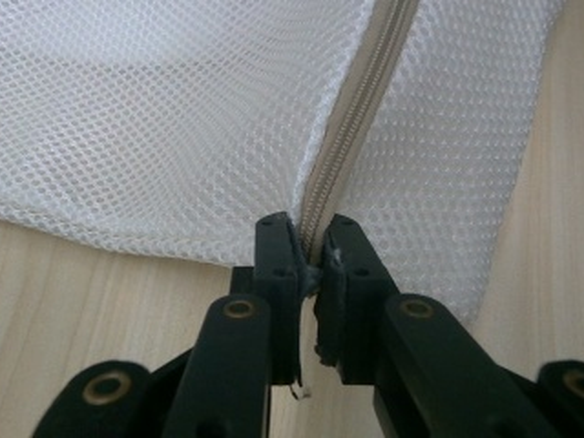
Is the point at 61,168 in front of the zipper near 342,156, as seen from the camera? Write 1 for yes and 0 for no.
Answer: 0
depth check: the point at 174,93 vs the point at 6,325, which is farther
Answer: the point at 174,93
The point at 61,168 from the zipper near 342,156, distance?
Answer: 5.3 inches
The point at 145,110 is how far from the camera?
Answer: 7.1 inches
